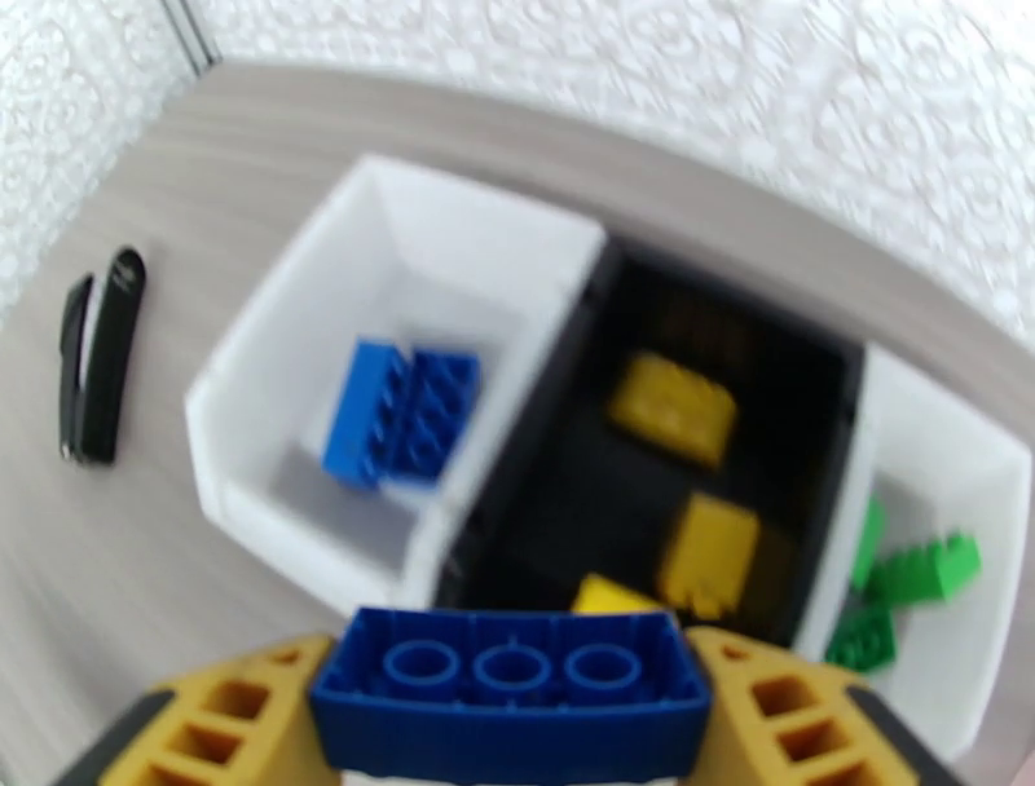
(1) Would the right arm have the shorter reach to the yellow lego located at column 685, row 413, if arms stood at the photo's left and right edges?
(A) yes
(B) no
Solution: (A)
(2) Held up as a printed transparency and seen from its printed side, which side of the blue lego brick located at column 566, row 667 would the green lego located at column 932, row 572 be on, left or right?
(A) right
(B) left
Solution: (A)
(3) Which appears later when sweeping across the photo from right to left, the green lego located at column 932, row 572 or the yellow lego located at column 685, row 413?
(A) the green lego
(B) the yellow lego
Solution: (B)
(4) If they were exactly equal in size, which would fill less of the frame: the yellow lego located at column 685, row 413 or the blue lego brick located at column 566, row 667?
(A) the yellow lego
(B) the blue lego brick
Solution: (A)
